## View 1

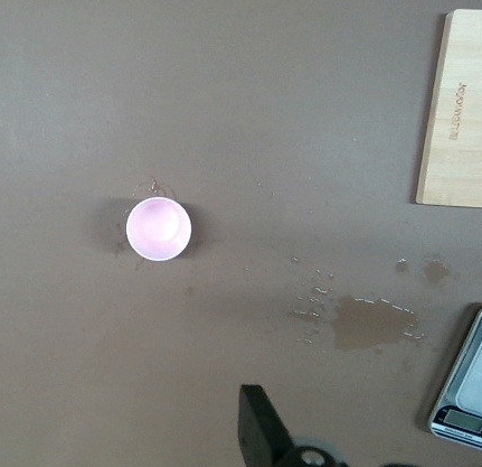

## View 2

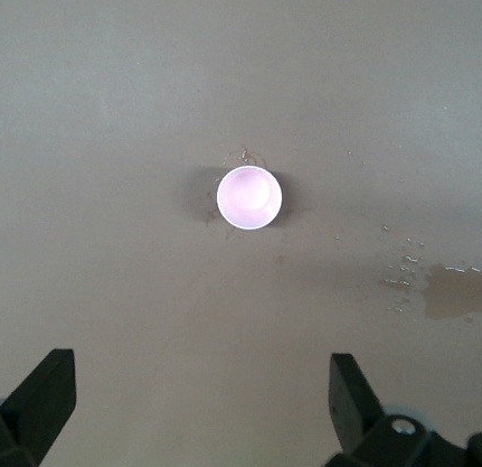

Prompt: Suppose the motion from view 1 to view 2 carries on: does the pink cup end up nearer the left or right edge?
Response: right

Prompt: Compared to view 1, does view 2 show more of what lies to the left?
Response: yes

